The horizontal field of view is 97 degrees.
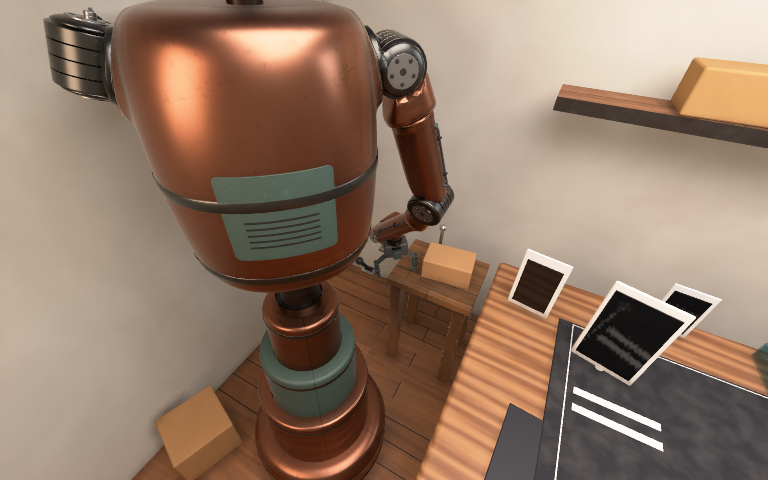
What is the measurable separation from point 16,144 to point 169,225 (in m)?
0.43

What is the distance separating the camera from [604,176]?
4.203 ft

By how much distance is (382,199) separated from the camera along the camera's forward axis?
73.24 inches

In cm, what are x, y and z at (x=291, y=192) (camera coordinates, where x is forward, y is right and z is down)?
(52.2, -14.1, -7.3)

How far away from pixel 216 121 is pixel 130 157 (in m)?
0.72

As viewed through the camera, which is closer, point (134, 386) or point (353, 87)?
point (353, 87)

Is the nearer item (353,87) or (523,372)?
(353,87)

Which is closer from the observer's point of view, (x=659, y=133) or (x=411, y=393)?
(x=659, y=133)

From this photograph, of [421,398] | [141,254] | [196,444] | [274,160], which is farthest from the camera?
[421,398]

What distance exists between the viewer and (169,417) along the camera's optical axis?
1.34 meters

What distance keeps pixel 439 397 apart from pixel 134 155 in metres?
1.53

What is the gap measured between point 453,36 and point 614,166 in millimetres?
760

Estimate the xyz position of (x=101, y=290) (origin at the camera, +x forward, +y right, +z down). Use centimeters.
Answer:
(100.2, -83.0, 14.8)

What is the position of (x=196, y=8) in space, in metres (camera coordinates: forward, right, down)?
(0.439, -0.241, -0.298)

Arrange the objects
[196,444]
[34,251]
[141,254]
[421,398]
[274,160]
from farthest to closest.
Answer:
[421,398], [196,444], [141,254], [34,251], [274,160]

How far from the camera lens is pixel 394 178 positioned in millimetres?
1744

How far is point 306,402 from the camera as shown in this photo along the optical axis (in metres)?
1.02

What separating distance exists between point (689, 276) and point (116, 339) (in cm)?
207.4

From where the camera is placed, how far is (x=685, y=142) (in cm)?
111.3

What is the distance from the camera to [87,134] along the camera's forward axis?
0.85m

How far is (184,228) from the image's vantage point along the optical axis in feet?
1.93

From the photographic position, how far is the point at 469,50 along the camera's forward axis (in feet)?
4.14

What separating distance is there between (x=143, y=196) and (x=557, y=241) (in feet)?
5.17
